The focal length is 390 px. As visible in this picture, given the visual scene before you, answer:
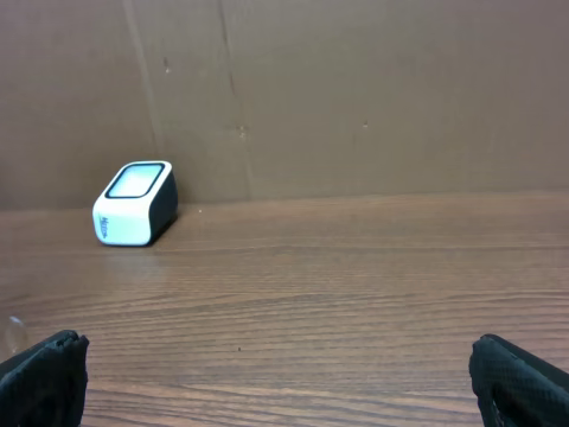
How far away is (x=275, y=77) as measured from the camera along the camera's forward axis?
0.572m

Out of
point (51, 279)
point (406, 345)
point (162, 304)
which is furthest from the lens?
point (51, 279)

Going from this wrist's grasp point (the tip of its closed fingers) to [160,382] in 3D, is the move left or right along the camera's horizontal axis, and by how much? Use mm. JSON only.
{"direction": "left", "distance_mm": 105}

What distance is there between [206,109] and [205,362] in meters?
0.400

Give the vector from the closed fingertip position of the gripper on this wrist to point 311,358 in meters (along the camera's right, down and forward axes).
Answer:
(0.023, 0.091, 0.237)

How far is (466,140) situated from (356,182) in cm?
17.5

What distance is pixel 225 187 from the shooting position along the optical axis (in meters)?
0.659

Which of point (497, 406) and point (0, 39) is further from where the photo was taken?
point (0, 39)

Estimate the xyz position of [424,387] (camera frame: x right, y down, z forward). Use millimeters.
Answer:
(108, 133, 293)

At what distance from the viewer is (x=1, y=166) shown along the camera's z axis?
27.76 inches

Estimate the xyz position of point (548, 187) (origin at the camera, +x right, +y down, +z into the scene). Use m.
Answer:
(0.409, -0.039, 0.586)

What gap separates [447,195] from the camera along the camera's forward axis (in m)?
0.601

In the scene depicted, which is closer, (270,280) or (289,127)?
(270,280)

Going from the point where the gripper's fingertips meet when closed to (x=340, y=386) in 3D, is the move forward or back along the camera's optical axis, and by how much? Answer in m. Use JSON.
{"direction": "forward", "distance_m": 0.209}

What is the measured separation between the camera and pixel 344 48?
543 mm

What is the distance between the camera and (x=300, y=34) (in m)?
0.543

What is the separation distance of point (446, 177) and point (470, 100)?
0.391 feet

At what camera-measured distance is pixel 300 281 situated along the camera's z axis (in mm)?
435

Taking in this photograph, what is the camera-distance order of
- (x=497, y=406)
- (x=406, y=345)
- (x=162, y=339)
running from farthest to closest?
(x=162, y=339) > (x=406, y=345) > (x=497, y=406)

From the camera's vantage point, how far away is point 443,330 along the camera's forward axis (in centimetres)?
34.4

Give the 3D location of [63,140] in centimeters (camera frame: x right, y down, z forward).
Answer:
(-38.2, -12.6, 66.4)

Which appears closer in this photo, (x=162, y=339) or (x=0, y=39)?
(x=162, y=339)

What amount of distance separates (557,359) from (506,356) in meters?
0.291

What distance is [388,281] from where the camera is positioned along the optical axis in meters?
0.418

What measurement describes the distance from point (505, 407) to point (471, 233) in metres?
0.449

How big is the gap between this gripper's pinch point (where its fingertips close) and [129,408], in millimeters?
271

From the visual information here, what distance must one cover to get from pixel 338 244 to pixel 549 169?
0.357m
